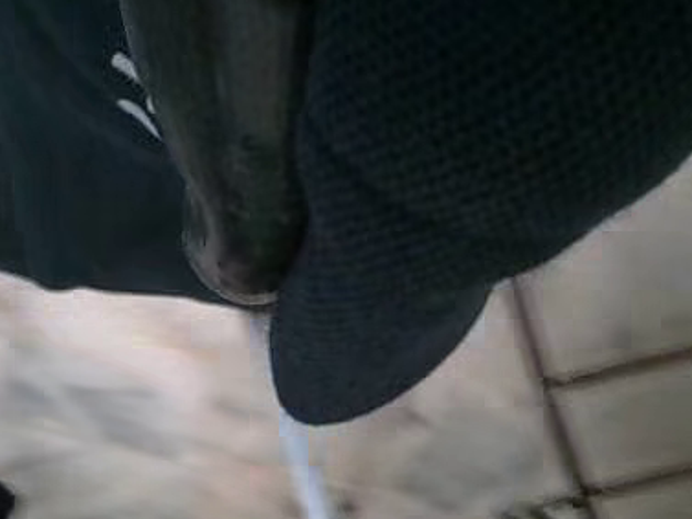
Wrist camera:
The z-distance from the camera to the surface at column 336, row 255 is 0.064 meters.
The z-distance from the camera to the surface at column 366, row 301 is 0.069 meters.
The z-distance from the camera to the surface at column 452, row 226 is 0.063 meters.
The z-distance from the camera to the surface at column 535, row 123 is 0.068 meters.
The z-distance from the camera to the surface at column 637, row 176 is 0.072 meters.
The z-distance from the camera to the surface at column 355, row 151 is 0.063 meters.
